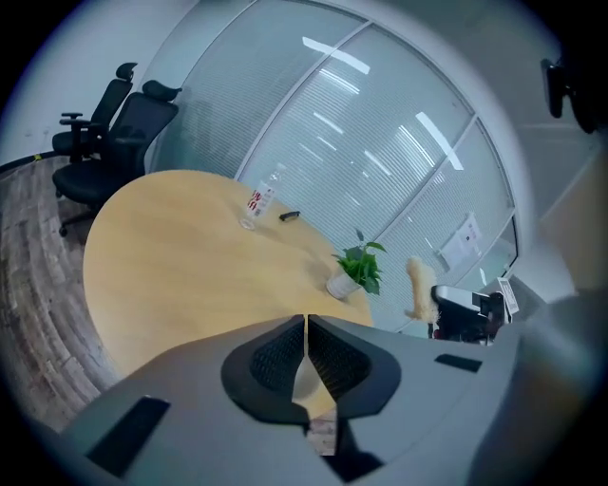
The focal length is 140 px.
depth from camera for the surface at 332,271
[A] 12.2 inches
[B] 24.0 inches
[B]

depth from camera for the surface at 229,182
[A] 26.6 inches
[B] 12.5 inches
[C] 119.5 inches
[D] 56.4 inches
[A]

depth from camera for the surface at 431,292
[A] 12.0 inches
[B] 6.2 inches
[B]

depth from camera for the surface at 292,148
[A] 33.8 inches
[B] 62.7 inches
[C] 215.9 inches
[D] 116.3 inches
[A]

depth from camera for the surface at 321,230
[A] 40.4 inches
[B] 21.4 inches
[A]

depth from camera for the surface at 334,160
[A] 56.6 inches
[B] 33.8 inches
[B]

